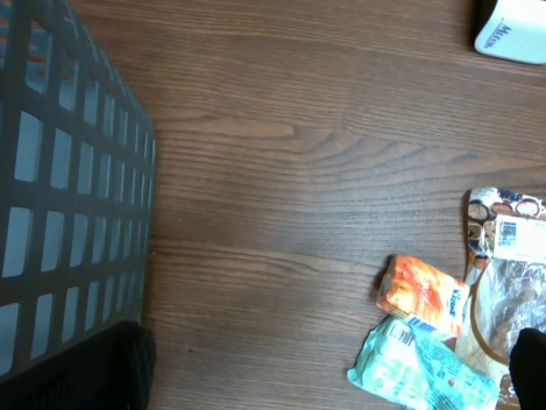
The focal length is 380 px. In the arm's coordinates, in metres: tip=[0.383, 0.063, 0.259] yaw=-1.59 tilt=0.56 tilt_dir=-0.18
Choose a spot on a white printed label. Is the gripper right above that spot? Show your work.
White printed label: pixel (523, 244)
Spot straight below the gripper: (301, 272)
Offset right in the image ~ 0.201 m
Offset up in the image ~ 0.028 m
Image right, in the arm's axes = (cos(yaw), sin(yaw)) = (cos(-1.59), sin(-1.59)) = (-0.019, -1.000)
Image up, in the arm's axes = (-sin(yaw), cos(yaw)) = (1.000, -0.019)
Move = offset right * image right + offset up * image up = 0.201 * (-0.019, -1.000) + 0.028 * (1.000, -0.019) = (0.024, -0.202) m
Goal = tip + move = (0.383, 0.063) + (0.024, -0.202) = (0.407, -0.139) m
Length of the move = sqrt(0.024**2 + (-0.202)**2) = 0.203 m
Lined up (within 0.02 m)? 0.203 >= 0.02, so no
